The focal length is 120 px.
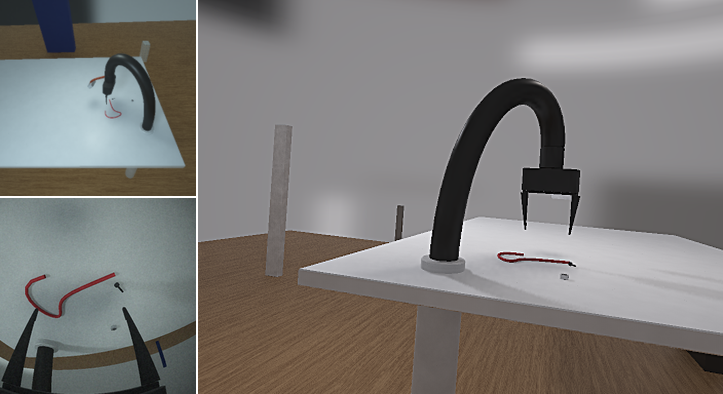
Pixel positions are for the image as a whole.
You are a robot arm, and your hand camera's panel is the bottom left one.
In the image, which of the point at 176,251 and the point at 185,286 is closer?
the point at 176,251

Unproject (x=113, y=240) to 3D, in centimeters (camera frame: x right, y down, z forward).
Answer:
(2.5, -8.1, 15.7)

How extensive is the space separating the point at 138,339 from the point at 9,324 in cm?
33.8

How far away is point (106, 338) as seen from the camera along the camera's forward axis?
35.9 centimetres

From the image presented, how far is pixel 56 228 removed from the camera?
13.1cm

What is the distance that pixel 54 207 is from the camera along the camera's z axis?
0.110m

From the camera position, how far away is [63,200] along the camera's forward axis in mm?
106

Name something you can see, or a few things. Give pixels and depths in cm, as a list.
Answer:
- nut [113,328]: 30.1 cm
- bolt [116,285]: 20.4 cm

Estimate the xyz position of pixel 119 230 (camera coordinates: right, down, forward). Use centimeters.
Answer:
(3.4, -9.3, 14.7)

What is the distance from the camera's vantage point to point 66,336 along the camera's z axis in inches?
12.66

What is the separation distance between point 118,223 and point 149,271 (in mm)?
107

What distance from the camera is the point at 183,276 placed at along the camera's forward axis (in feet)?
0.735

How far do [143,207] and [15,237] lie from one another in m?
0.194

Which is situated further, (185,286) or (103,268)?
(185,286)

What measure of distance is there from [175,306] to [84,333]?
28.7 cm

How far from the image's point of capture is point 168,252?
0.179 metres

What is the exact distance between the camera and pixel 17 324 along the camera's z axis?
261 millimetres

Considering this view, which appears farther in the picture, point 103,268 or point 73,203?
point 103,268
